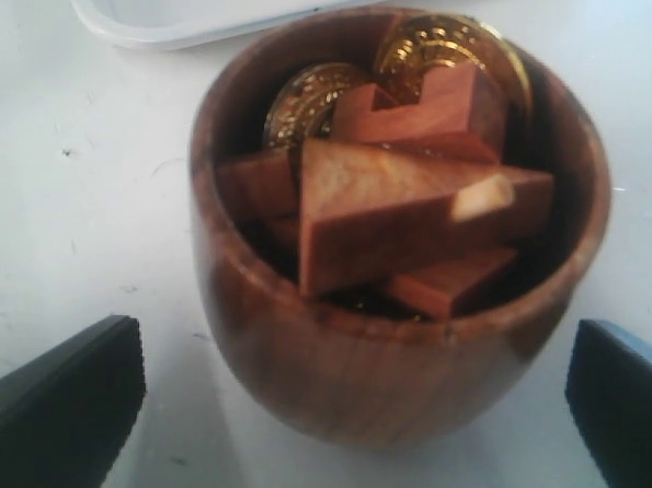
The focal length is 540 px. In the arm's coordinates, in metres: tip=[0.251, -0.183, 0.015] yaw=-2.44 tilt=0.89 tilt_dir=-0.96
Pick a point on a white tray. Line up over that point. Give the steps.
White tray: pixel (220, 10)
Going straight down, the gripper lands at: (357, 347)
Error right in the picture: about -0.049 m
Error up in the picture: about 0.138 m
Picture right, in the arm's axes = (cos(yaw), sin(yaw)) = (cos(-2.44), sin(-2.44)) = (-0.764, -0.645)
Picture up, in the arm's axes = (-sin(yaw), cos(yaw)) = (0.645, -0.764)
Move = error right * picture right + error up * picture up = -0.049 * (-0.764, -0.645) + 0.138 * (0.645, -0.764) = (0.126, -0.074) m
Goal = tip + move = (0.251, -0.183) + (0.126, -0.074) = (0.377, -0.257) m
Length of the move = sqrt(0.126^2 + (-0.074)^2) = 0.146 m
Lined up before the move (within 0.02 m)? 0.146 >= 0.02, so no
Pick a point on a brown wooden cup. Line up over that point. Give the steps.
Brown wooden cup: pixel (395, 327)
Going straight down, the gripper lands at: (357, 347)
Error right in the picture: about -0.002 m
Error up in the picture: about -0.012 m, after correcting for the viewing angle (in raw pixels, the point is above the landing spot)
Picture right, in the arm's axes = (cos(yaw), sin(yaw)) = (cos(-2.44), sin(-2.44)) = (-0.764, -0.645)
Picture up, in the arm's axes = (-sin(yaw), cos(yaw)) = (0.645, -0.764)
Move = error right * picture right + error up * picture up = -0.002 * (-0.764, -0.645) + (-0.012) * (0.645, -0.764) = (-0.006, 0.010) m
Goal = tip + move = (0.251, -0.183) + (-0.006, 0.010) = (0.245, -0.173) m
Length of the move = sqrt((-0.006)^2 + 0.010^2) = 0.012 m
Lined up before the move (within 0.02 m)? 0.012 < 0.02, so yes
